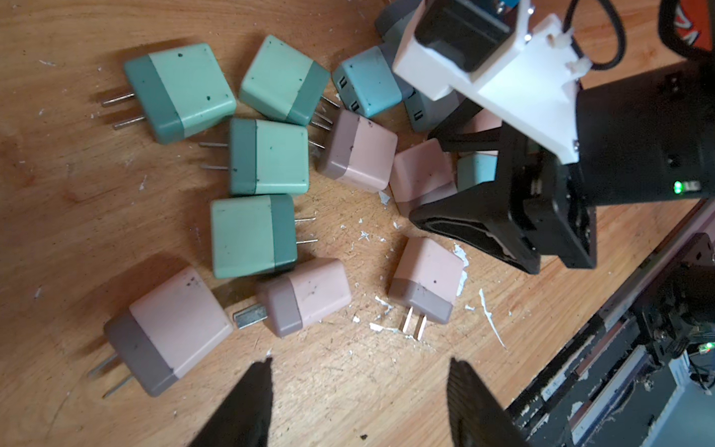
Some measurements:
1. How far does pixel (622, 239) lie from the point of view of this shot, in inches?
15.1 in
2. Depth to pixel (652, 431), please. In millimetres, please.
376 mm
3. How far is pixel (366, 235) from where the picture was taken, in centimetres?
24.8 cm
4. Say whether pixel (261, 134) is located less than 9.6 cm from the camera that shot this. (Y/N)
N
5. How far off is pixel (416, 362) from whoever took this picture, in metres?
0.259 m
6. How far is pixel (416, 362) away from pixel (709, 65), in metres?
0.225 m
